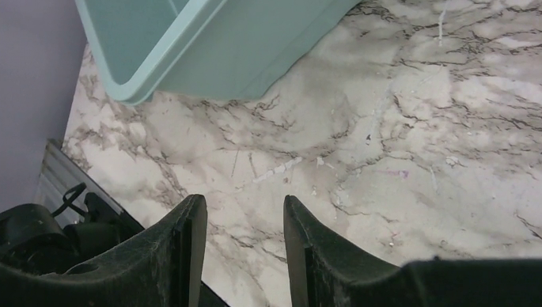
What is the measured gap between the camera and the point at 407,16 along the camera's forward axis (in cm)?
26.4

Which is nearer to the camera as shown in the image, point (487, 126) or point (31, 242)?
point (487, 126)

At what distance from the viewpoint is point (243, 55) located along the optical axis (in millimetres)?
251

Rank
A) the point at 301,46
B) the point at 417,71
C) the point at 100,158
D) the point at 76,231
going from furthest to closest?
1. the point at 100,158
2. the point at 76,231
3. the point at 301,46
4. the point at 417,71

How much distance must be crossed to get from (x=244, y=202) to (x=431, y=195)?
172mm

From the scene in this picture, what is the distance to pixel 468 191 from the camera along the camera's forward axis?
23.4 cm

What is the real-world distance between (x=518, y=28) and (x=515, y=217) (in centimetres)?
12.0

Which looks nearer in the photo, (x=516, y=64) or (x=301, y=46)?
(x=516, y=64)

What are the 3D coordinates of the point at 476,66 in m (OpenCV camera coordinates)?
(0.138, -0.058, 0.236)

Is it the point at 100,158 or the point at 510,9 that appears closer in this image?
the point at 510,9

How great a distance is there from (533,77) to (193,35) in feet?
0.686

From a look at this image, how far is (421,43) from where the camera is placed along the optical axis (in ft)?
0.845

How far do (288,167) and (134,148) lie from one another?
0.249 m

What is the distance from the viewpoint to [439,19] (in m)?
0.252

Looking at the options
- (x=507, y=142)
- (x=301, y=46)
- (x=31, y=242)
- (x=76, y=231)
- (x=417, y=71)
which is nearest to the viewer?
(x=507, y=142)

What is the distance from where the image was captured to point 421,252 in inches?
9.75

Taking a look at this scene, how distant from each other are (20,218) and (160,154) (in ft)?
0.555

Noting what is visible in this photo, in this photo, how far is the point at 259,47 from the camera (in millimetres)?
254

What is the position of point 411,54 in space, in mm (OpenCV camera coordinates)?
(104, -74, 261)

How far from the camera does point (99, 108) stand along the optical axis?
1.715 feet

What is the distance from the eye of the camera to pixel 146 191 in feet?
1.443

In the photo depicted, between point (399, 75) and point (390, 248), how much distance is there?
130mm

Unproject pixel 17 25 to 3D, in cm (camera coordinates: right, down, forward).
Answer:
(-40.0, -20.2, 52.3)
